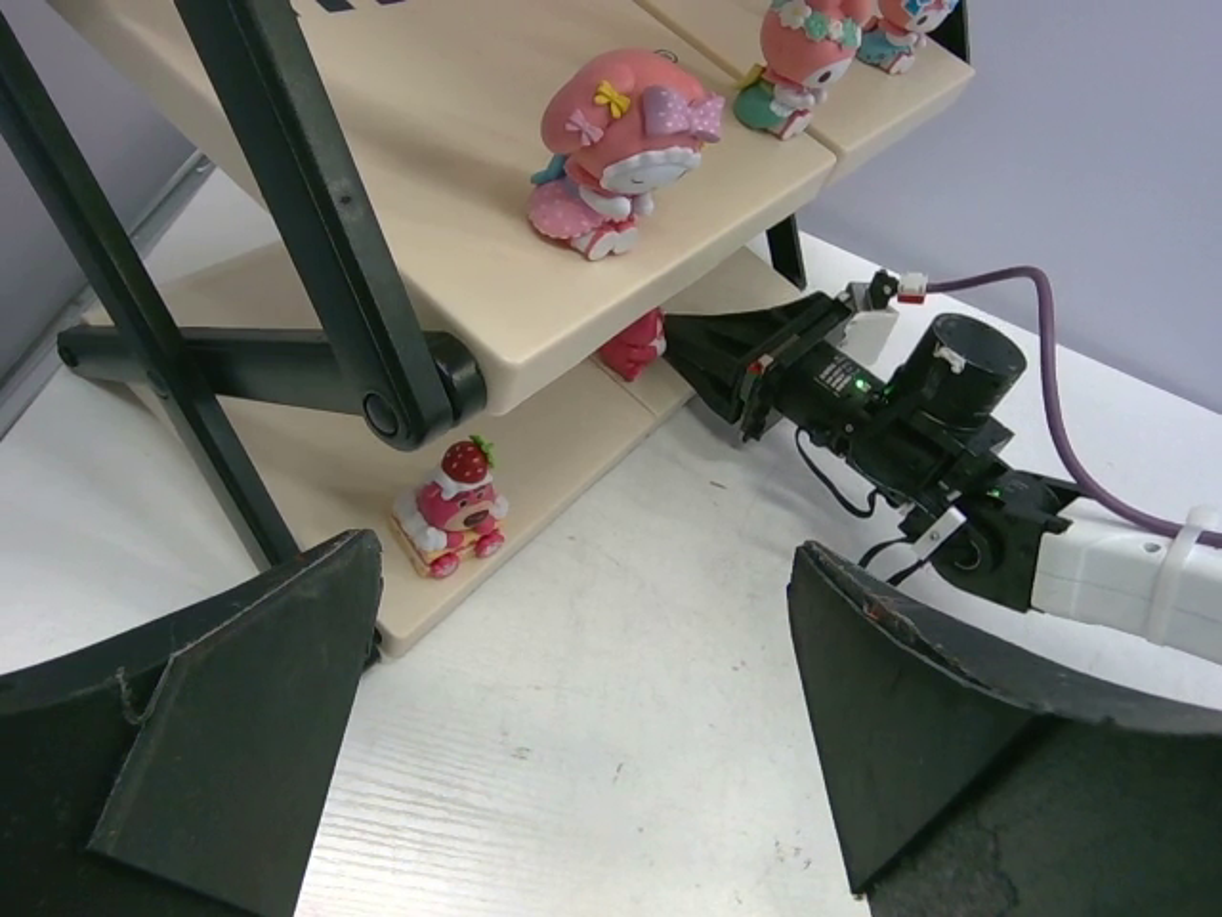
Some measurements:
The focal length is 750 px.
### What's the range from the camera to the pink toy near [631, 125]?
17.7 centimeters

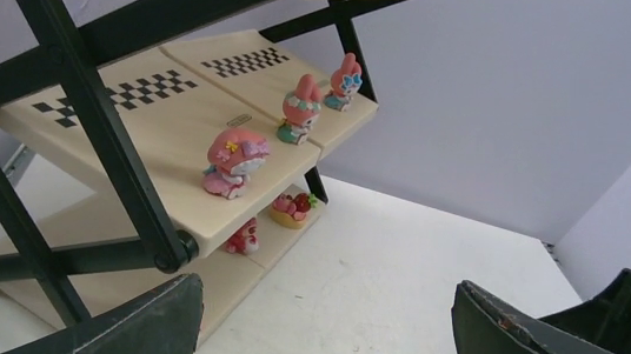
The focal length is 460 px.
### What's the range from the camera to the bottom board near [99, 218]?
56.3 centimeters

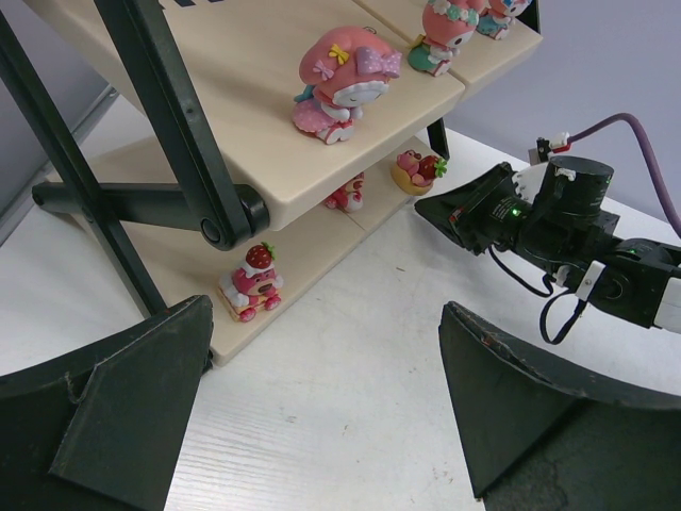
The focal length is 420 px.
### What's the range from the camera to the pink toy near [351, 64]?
17.7 centimeters

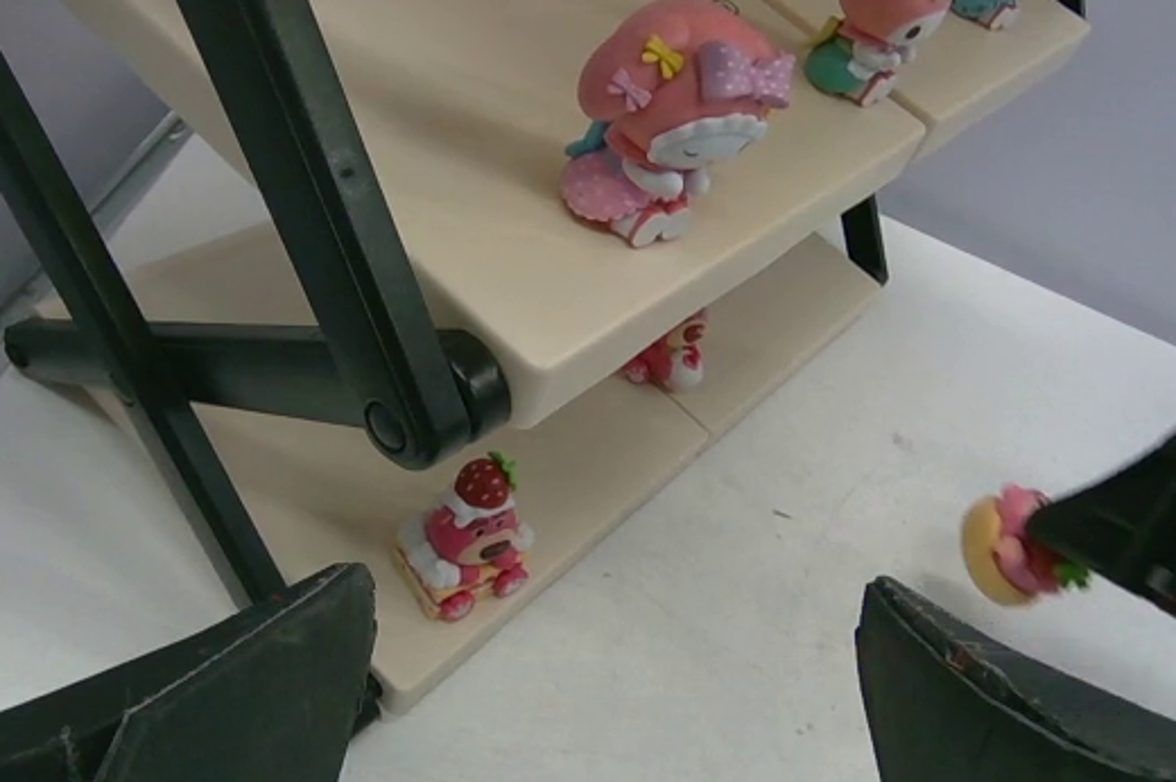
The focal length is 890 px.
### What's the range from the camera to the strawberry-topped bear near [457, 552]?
35.5 centimeters

